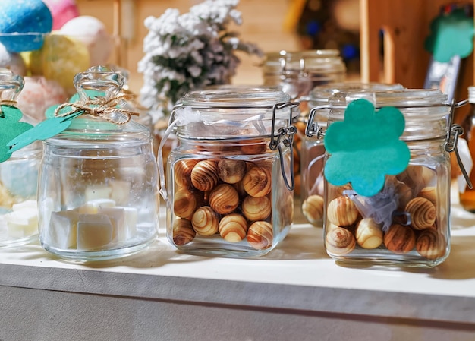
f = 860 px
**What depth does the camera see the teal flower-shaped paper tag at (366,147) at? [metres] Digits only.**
0.531

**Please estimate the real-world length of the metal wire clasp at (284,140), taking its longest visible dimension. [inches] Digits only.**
2.3

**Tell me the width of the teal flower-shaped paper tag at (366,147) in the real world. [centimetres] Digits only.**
5.4

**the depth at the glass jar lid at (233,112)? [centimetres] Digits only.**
58.8

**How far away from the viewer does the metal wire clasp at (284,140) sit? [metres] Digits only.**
0.607

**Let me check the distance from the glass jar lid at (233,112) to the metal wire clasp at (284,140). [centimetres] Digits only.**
4.5

